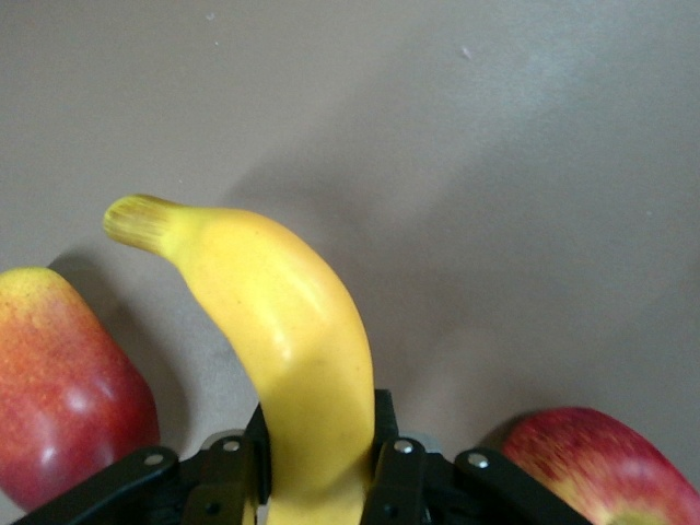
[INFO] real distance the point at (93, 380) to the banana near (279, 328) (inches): 4.6
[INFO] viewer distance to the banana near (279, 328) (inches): 4.4
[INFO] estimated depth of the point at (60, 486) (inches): 6.7
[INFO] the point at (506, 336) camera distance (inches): 8.6
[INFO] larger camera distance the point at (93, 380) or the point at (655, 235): point at (655, 235)
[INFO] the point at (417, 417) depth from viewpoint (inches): 8.7
